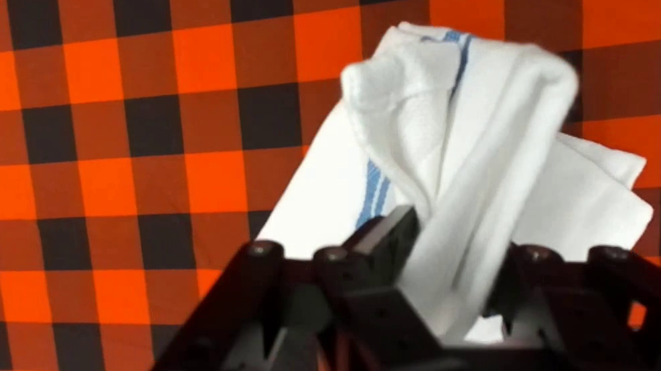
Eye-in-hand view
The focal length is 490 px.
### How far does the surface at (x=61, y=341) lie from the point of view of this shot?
About 37.8 cm.

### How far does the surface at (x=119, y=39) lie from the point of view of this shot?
About 32.6 cm.

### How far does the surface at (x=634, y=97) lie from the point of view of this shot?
About 27.3 cm.

